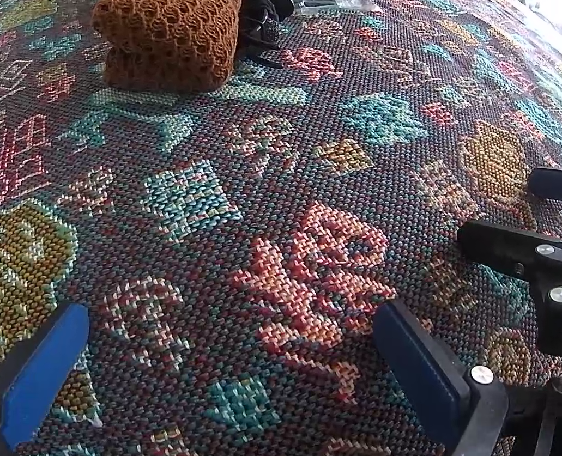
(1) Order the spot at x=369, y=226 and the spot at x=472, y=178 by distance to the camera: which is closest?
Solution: spot at x=369, y=226
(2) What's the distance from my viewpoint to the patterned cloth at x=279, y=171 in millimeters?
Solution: 146
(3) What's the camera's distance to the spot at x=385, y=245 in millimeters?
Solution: 132
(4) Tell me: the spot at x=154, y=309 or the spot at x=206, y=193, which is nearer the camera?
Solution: spot at x=154, y=309
